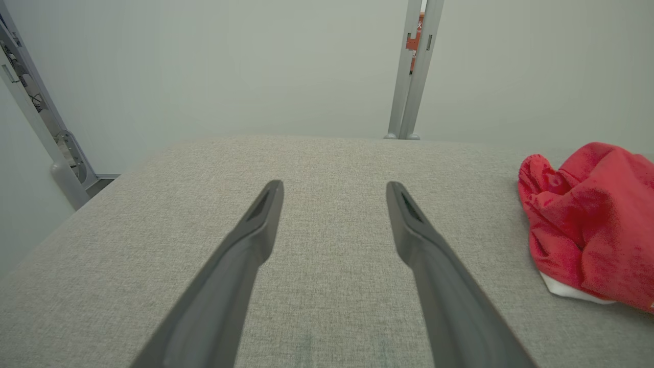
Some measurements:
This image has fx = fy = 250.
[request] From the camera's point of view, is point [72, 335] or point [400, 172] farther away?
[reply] point [400, 172]
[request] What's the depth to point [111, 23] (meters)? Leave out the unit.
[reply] 0.575
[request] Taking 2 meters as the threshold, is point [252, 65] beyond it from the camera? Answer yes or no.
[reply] no
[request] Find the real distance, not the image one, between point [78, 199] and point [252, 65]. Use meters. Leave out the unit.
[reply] 0.560
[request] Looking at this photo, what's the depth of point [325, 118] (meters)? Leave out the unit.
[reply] 0.712
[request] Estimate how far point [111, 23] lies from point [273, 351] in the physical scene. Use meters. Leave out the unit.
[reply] 0.801
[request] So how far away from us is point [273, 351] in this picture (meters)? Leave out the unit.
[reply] 0.156
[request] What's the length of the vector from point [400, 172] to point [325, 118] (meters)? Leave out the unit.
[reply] 0.437
